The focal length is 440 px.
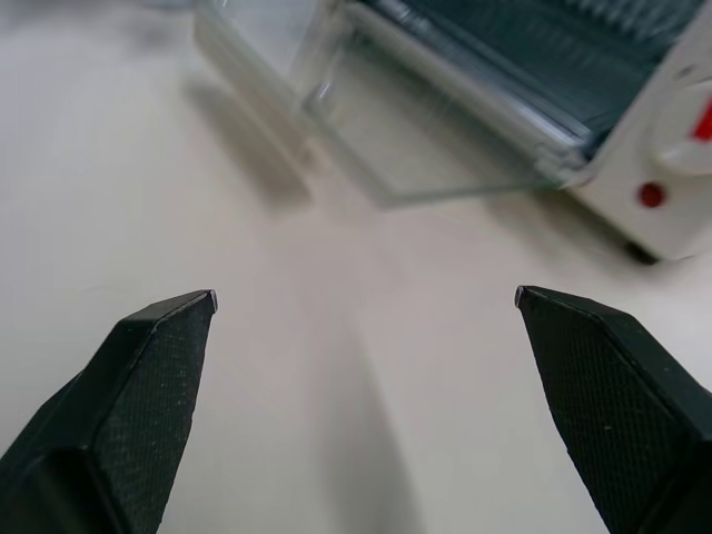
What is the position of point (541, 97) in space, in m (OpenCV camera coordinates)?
(0.118, -0.104, 0.268)

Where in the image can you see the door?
(423, 132)

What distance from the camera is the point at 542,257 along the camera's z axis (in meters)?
0.225

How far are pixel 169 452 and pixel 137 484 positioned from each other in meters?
0.011

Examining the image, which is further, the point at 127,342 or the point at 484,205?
the point at 484,205

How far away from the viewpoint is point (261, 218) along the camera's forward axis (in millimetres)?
206

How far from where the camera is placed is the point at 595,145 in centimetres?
22.8

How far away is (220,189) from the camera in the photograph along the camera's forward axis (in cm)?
21.6

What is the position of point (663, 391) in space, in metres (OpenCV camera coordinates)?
(0.044, 0.017, 0.060)

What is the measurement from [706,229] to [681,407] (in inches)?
7.24

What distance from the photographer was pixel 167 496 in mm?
73

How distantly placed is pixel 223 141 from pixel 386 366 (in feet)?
0.517

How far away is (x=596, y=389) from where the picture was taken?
0.072 metres

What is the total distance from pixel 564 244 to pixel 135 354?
0.227 metres

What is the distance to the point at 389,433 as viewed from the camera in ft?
0.476

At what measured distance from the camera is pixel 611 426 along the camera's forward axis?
69 mm

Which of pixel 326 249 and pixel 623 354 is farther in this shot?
pixel 326 249

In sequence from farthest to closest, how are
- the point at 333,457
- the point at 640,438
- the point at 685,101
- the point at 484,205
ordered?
the point at 484,205 > the point at 685,101 > the point at 333,457 > the point at 640,438
